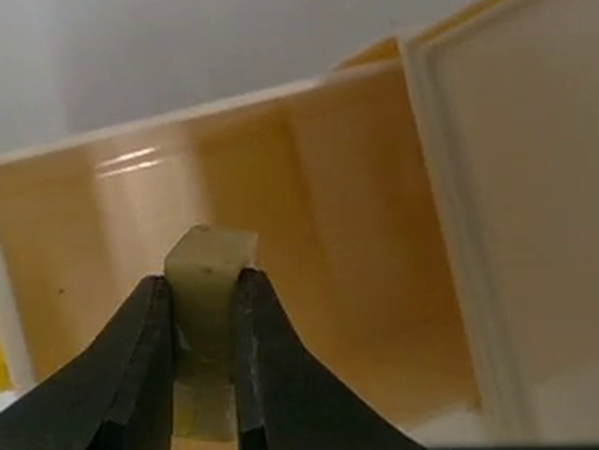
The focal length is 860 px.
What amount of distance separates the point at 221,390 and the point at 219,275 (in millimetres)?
20

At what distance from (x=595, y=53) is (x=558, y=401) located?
2.47 inches

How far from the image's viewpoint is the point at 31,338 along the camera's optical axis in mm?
153

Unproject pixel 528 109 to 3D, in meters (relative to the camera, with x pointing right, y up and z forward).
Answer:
(0.037, 0.019, 0.141)

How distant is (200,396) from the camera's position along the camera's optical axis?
0.144 metres

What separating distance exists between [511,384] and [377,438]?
0.092 m

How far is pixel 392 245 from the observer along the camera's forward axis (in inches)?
9.33

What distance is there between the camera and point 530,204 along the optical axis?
14.8cm

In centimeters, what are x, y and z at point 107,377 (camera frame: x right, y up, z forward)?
(-2.2, -1.7, 9.7)

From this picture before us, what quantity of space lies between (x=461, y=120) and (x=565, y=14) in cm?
3.6

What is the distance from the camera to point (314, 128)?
237 mm

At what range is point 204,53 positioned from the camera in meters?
0.323

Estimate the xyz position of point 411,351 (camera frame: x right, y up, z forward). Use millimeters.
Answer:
(29, -33, 226)

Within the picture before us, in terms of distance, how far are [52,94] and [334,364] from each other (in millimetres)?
143

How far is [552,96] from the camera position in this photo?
0.135 meters

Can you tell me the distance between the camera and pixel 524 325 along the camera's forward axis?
158 millimetres

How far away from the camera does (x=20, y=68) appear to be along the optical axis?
29.8 cm

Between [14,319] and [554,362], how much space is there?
0.094 metres
